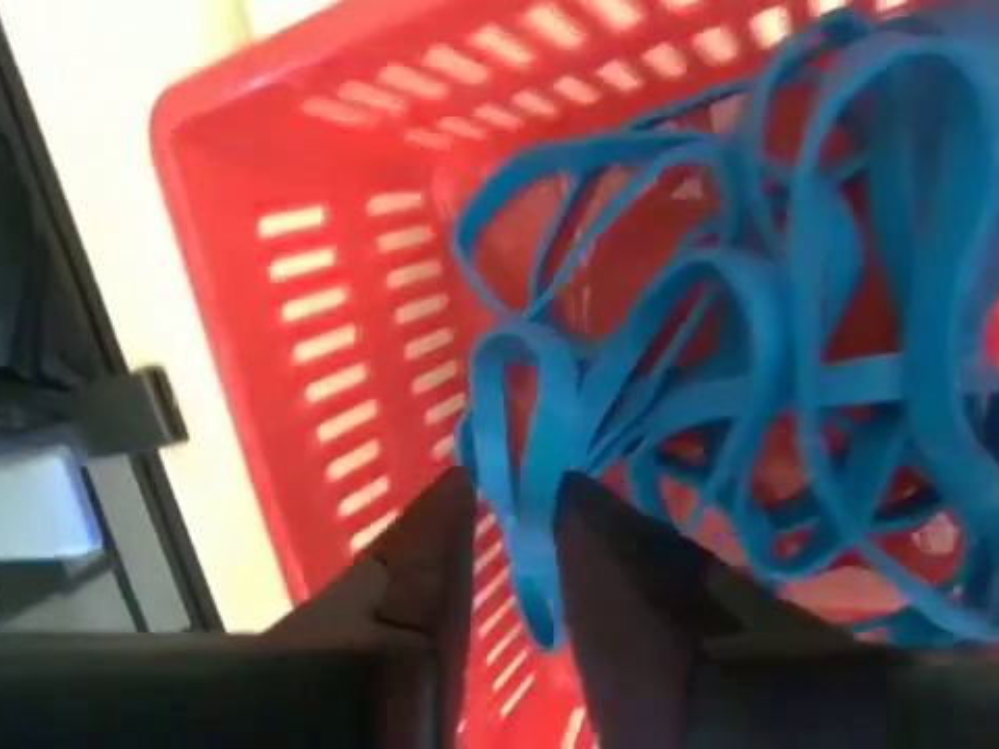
**Question:** How far away from the fingertips is the red basket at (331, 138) (centimetres)? Format: JSON
**Answer:** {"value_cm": 6.4}

